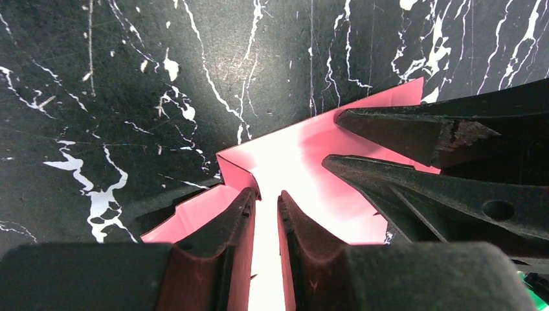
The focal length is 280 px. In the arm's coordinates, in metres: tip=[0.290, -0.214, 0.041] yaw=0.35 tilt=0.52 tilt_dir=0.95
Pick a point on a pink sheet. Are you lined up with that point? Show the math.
Pink sheet: at (271, 164)
Spot straight below the gripper: (249, 169)
Gap right in the picture ≈ 0.015 m
Gap up in the picture ≈ -0.001 m
Picture right, in the arm's axes = (cos(yaw), sin(yaw)) = (cos(0.35), sin(0.35)) = (0.939, 0.343)
Picture up, in the arm's axes = (-sin(yaw), cos(yaw)) = (-0.343, 0.939)
Move = gap right · picture right + gap up · picture up = 0.015 · (0.939, 0.343) + (-0.001) · (-0.343, 0.939) = (0.014, 0.004) m
Goal = tip + move = (0.290, -0.214) + (0.014, 0.004) = (0.304, -0.210) m
Distance to move = √(0.014² + 0.004²) = 0.015 m
Lined up (within 0.02 m)? 0.015 < 0.02, so yes
